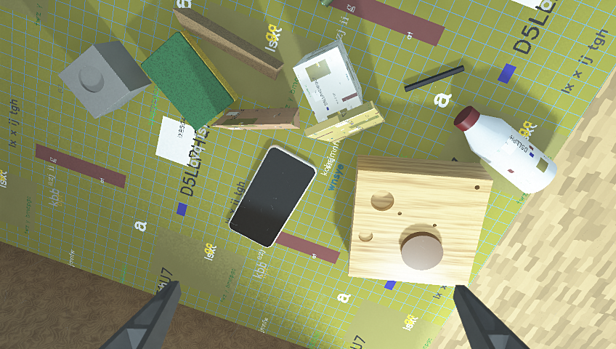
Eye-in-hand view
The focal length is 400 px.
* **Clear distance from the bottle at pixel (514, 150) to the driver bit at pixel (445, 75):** 4.3 centimeters
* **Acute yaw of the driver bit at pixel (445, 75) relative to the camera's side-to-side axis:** 22 degrees
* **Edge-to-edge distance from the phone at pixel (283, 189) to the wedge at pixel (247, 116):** 2.2 centimeters
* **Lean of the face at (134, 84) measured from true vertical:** 0 degrees
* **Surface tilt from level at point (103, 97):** 0 degrees
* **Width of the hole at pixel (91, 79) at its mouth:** 3.3 centimeters
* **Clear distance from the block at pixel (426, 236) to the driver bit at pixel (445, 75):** 9.1 centimeters
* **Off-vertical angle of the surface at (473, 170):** 0 degrees
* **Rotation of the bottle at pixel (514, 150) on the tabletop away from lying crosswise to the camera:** 36 degrees
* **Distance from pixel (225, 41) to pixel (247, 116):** 9.4 centimeters
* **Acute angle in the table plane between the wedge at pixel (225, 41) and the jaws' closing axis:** 29 degrees
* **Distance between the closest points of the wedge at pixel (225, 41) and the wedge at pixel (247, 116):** 3.7 centimeters
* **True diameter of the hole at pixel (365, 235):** 1.9 centimeters
